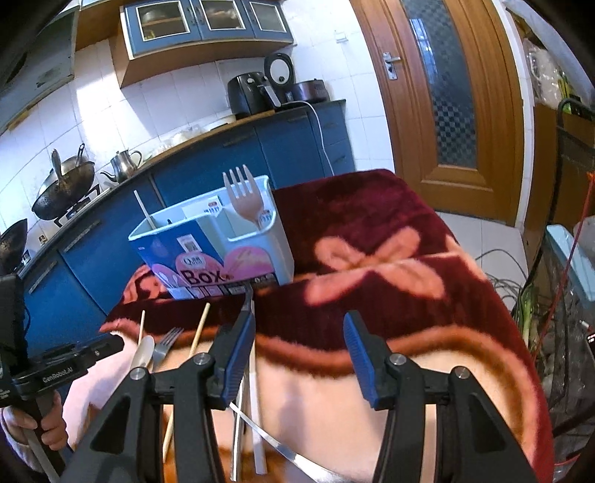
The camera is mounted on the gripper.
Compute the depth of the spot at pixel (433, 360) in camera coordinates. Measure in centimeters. 13.6 cm
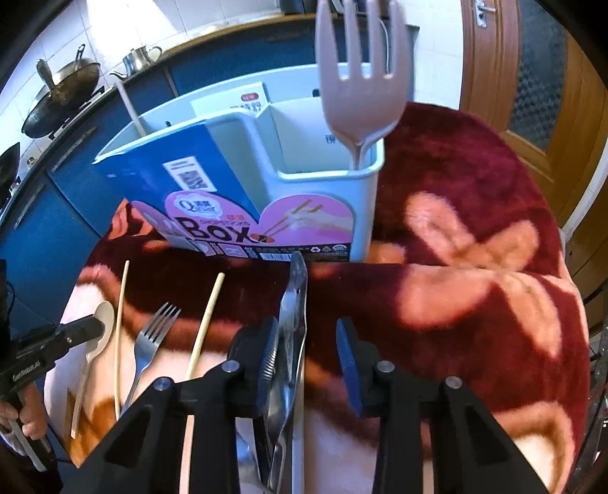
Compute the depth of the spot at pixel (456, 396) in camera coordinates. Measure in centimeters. 5.7 cm
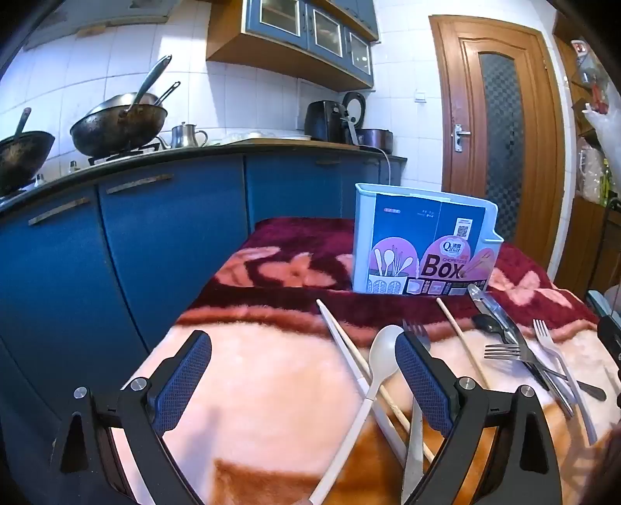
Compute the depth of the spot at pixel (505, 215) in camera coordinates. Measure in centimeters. 106.7 cm
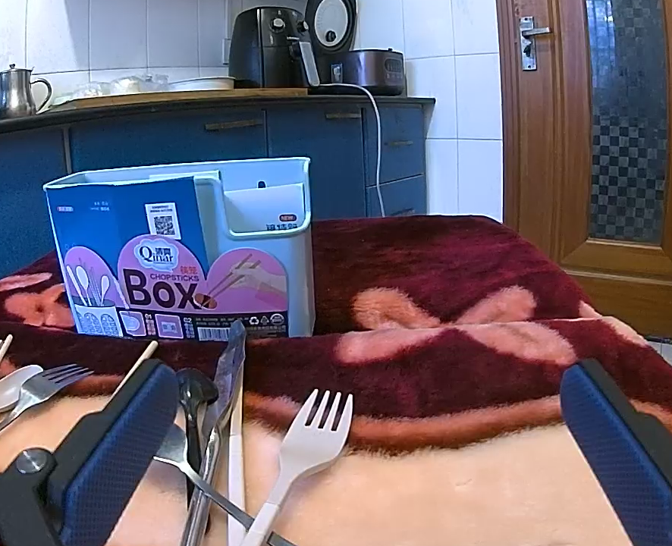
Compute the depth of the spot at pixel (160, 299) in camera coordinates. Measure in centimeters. 29.1 cm
